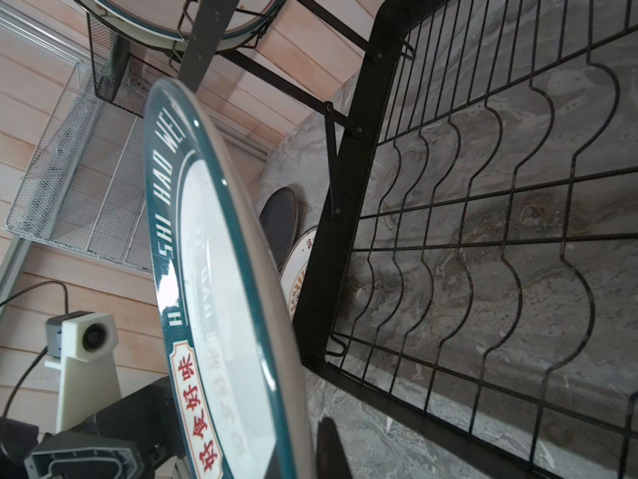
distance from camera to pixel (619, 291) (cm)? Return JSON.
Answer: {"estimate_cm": 19.2}
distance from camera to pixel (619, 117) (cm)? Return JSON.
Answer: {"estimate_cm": 22.1}
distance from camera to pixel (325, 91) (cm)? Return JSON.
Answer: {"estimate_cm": 68.6}
